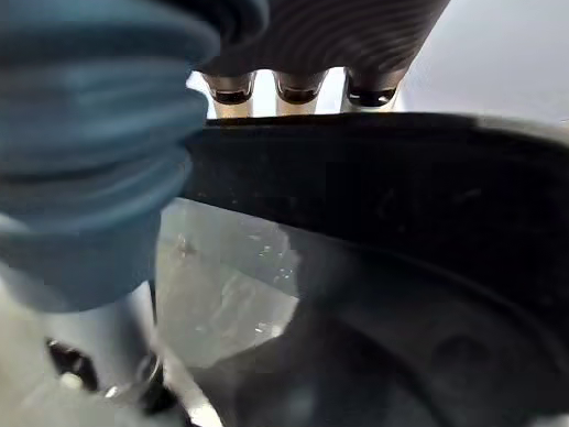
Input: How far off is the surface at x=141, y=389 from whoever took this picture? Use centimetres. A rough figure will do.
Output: Approx. 8 cm
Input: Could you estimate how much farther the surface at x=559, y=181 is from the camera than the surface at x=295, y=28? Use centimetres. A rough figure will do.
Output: Approx. 2 cm
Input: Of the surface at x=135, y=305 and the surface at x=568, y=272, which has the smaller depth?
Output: The surface at x=135, y=305
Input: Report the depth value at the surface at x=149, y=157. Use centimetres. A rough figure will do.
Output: Approx. 6 cm
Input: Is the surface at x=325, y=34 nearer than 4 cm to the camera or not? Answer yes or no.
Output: No
